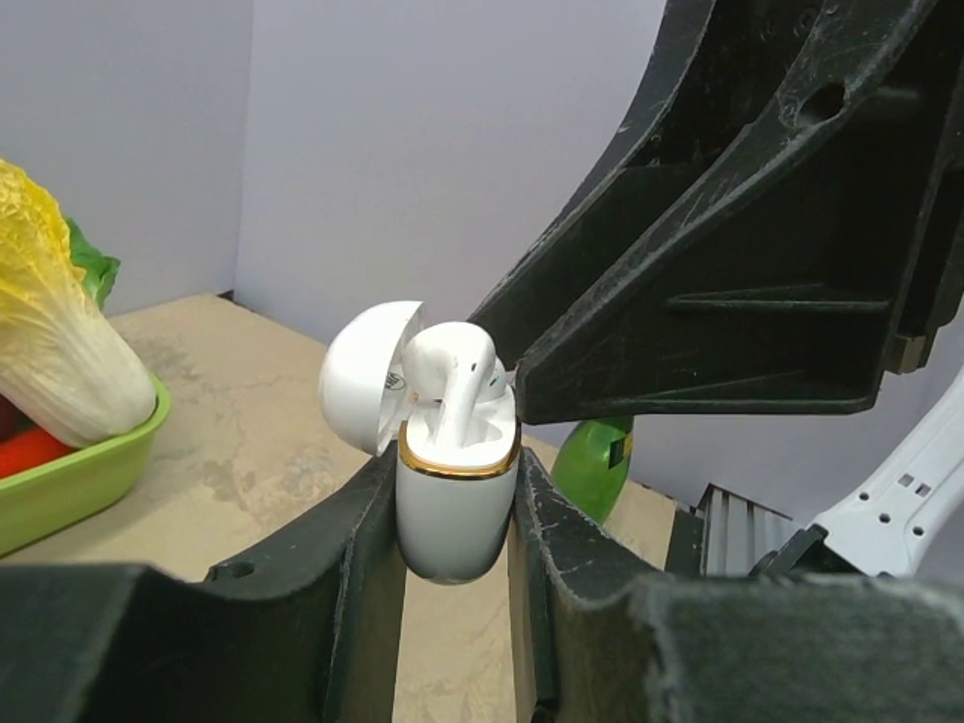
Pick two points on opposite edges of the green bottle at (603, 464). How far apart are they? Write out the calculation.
Real span ≈ 6.4 cm
Endpoints: (562, 447), (627, 475)
Apparent span = sqrt((627 - 562)^2 + (475 - 447)^2) = 71 px
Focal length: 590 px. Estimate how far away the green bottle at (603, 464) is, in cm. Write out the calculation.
Depth = focal length * real span / apparent span = 590 * 6.4 / 71 = 53.2 cm
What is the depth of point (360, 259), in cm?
79.0
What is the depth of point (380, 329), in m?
0.120
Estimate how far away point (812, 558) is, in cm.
38.0
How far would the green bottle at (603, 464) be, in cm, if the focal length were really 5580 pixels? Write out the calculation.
Depth = focal length * real span / apparent span = 5580 * 6.4 / 71 = 503.0 cm
